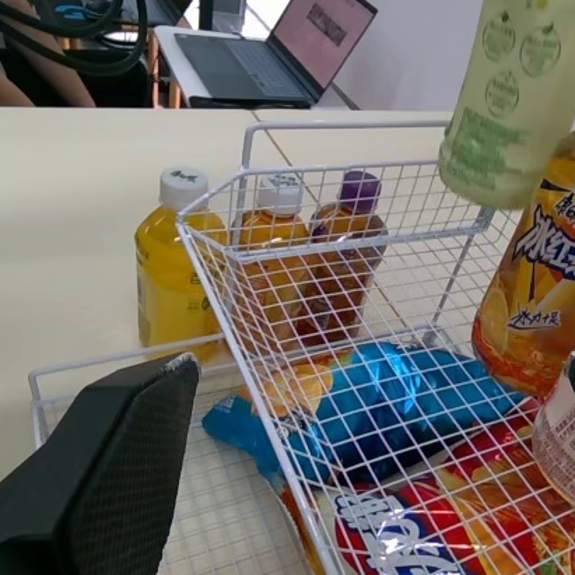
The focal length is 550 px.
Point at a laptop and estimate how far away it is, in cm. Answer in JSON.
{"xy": [284, 70], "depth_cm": 119.4}
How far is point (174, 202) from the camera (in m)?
0.328
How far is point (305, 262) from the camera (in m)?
0.339
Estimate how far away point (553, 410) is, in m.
0.230
